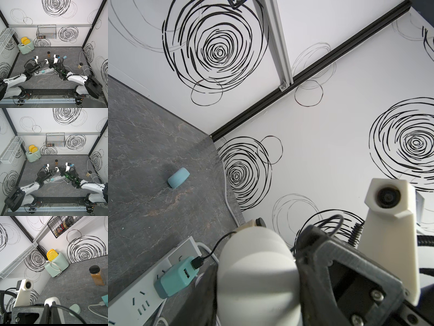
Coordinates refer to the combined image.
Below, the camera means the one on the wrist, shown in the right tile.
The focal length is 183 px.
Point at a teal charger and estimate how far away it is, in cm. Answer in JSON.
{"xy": [176, 278], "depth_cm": 24.6}
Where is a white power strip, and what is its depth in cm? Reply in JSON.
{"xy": [138, 299], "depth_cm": 23.0}
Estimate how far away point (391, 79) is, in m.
0.699
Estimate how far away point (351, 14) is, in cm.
64.9
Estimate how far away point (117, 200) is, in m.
0.300
